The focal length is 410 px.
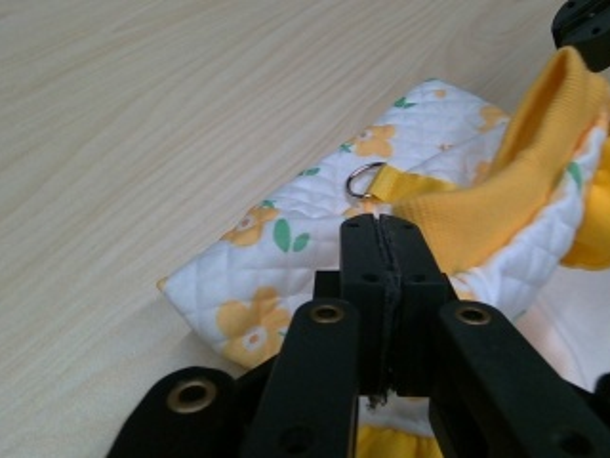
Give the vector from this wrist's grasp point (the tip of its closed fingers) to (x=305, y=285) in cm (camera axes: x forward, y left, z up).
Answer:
(3.1, 2.0, -1.3)

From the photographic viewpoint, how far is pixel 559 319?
0.623 feet

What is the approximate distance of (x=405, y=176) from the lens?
0.586 ft

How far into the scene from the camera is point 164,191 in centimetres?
21.4

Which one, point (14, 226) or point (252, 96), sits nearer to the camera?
point (14, 226)

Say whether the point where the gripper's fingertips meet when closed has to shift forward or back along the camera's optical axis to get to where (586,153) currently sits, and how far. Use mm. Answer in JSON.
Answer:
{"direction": "forward", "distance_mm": 19}

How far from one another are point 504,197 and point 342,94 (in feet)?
0.562

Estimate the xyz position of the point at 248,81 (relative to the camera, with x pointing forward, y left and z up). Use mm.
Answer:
(265, 35, 94)

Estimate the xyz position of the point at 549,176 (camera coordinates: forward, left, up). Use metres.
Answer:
(0.125, -0.078, 0.017)

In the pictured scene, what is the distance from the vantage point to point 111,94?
0.248 metres

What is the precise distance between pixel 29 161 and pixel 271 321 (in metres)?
0.162

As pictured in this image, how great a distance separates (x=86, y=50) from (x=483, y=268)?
26.9 centimetres

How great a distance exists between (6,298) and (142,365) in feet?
0.211

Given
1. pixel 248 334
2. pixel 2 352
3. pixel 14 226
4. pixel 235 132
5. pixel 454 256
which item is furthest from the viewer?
pixel 235 132

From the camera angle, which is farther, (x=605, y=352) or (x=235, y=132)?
(x=235, y=132)

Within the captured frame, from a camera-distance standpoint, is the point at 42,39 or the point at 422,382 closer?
the point at 422,382

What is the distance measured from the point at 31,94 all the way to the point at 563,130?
0.266 m

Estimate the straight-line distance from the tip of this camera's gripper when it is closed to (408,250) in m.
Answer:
0.022

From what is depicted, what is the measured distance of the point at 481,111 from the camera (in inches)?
8.48

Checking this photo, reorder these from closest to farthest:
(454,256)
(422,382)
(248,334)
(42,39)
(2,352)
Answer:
(422,382) → (454,256) → (248,334) → (2,352) → (42,39)

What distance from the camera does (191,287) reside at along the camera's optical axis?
14.9cm

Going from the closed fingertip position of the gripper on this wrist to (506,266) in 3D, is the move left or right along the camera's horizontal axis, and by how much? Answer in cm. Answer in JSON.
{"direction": "right", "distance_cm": 4.1}

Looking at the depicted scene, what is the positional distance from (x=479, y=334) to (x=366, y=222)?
4.7cm

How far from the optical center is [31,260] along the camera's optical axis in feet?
0.621

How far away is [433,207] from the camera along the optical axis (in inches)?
4.37

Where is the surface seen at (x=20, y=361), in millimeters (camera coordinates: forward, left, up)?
(167, 109, -51)

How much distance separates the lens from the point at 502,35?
32.5 centimetres
